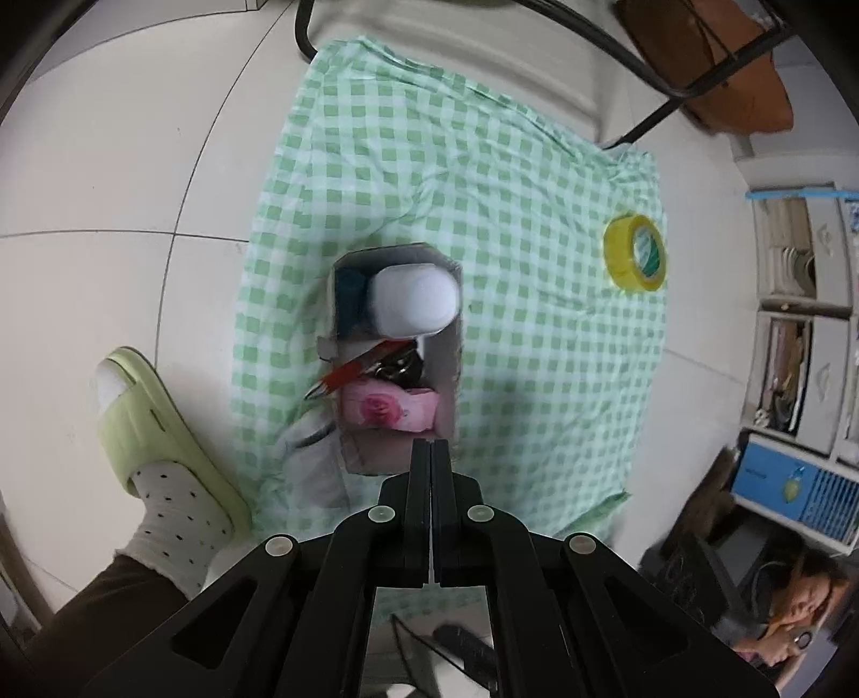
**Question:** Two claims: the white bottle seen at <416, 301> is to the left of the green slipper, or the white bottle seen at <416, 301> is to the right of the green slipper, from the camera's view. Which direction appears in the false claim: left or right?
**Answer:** left

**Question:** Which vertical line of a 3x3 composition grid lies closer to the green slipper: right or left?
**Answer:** left

